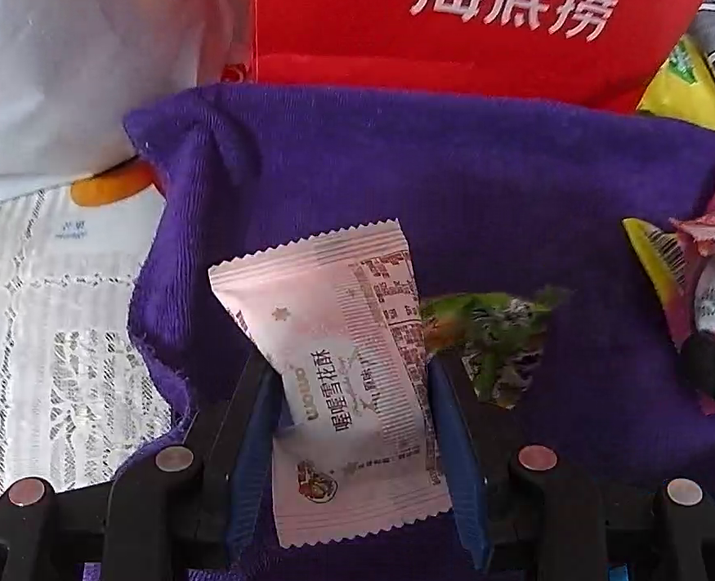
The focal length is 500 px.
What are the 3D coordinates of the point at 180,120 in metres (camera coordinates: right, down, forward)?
(-0.072, -0.067, 0.185)

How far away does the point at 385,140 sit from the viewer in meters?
0.222

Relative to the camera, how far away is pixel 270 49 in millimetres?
194

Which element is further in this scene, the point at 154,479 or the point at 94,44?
the point at 94,44

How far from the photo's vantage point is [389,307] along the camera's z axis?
4.71 inches

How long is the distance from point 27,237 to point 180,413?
0.423 ft

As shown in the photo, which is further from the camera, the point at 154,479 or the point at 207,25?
the point at 207,25

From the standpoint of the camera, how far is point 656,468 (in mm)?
183

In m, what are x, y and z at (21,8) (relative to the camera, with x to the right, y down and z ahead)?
(-0.106, -0.085, 0.113)

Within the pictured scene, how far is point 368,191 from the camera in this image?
0.728ft

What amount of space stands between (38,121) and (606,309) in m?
0.256

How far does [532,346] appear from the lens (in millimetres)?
146

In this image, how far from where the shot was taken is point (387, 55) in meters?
0.203

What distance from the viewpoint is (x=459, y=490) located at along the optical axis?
8.5 centimetres

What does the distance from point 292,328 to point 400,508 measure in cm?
5.1

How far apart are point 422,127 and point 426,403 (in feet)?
0.488

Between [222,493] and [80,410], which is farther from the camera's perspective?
[80,410]

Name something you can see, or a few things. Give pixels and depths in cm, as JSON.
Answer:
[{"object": "pale pink packet", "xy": [342, 380], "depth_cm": 11.1}]
